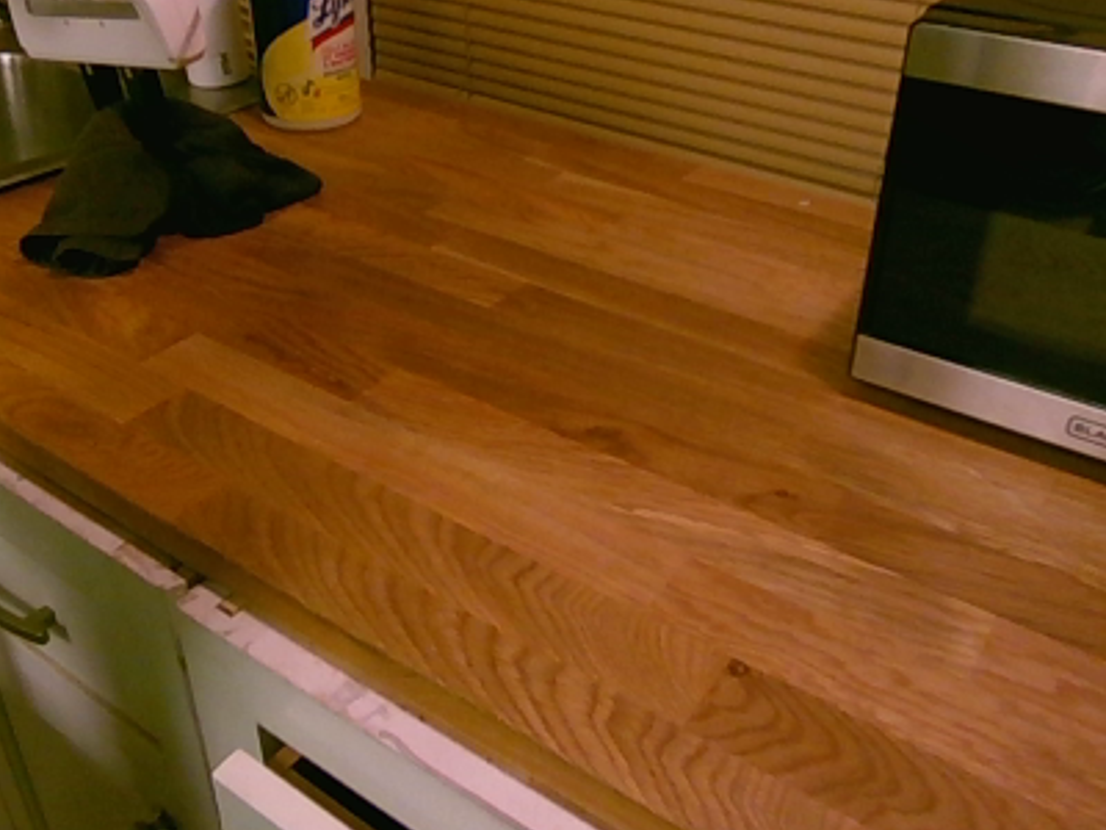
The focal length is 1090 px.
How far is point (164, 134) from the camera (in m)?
0.935
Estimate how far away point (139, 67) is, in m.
0.888
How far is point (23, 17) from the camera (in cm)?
91.9
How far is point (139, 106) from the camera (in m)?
0.907
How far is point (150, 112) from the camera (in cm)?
91.5
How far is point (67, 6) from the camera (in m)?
0.884
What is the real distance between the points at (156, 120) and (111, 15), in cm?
9.6
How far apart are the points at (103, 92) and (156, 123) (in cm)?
5.1
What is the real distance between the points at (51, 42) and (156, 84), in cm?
9.7
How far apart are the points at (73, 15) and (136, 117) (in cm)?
9.2
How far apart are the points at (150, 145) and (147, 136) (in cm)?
0.8
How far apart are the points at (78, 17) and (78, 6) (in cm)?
0.9
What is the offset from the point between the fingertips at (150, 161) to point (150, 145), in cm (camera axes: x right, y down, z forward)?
1.0, -0.9, -3.0
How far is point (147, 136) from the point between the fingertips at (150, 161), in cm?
3.8
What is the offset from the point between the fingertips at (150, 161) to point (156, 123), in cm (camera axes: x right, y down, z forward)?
1.5, -2.8, -3.2
